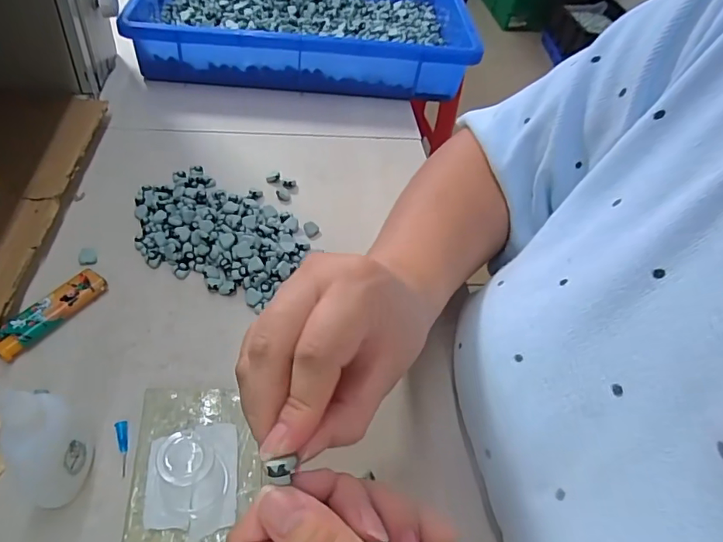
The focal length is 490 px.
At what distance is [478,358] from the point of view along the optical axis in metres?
0.28

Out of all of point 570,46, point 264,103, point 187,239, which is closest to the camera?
point 187,239

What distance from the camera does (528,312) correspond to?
263 mm

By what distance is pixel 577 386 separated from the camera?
0.765ft

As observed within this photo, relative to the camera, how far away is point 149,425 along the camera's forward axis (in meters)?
0.27

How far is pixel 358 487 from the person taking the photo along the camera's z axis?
0.595ft

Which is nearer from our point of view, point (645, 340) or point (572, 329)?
point (645, 340)

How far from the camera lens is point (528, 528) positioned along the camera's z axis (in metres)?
0.23

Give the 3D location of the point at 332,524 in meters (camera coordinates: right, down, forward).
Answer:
(-0.011, 0.085, 0.163)

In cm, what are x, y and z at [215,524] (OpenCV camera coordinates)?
(-7.5, 12.9, 23.8)

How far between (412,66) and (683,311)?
39.1 cm

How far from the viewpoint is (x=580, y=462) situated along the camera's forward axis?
8.71 inches

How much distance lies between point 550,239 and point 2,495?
0.32 m

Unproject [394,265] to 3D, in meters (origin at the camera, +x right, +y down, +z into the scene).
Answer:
(0.016, -0.003, 0.269)

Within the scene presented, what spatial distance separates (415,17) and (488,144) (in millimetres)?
378

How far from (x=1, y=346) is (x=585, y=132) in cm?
36.9

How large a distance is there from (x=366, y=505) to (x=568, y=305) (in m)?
0.14

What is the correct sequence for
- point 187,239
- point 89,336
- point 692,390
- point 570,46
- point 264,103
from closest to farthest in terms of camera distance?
point 692,390, point 89,336, point 187,239, point 264,103, point 570,46

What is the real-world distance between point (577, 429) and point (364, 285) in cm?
11.7

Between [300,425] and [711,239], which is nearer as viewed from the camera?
[300,425]

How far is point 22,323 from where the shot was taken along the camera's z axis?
0.28 metres

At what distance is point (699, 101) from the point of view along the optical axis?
0.760 ft
